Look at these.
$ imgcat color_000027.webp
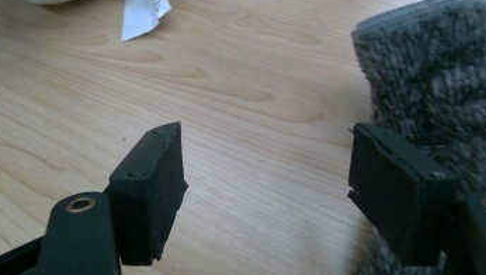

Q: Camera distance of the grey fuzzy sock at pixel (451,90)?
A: 12.6 centimeters.
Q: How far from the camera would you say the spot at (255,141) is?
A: 17.5 centimeters.
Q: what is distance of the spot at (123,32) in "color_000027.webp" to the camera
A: 22.8 centimeters.
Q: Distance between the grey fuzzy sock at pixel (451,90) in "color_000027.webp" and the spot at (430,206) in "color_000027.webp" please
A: 8.2 centimeters.
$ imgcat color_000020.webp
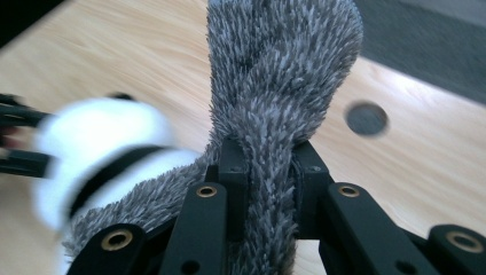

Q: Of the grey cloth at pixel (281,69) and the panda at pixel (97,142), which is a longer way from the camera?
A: The panda.
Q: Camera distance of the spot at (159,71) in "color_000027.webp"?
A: 20.7 centimeters.
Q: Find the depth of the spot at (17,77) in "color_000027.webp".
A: 21.3 centimeters.
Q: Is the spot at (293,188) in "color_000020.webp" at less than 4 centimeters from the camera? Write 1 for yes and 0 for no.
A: 0
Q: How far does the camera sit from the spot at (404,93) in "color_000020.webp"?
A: 30.7 centimeters.
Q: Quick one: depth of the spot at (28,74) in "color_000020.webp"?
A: 39.2 centimeters.
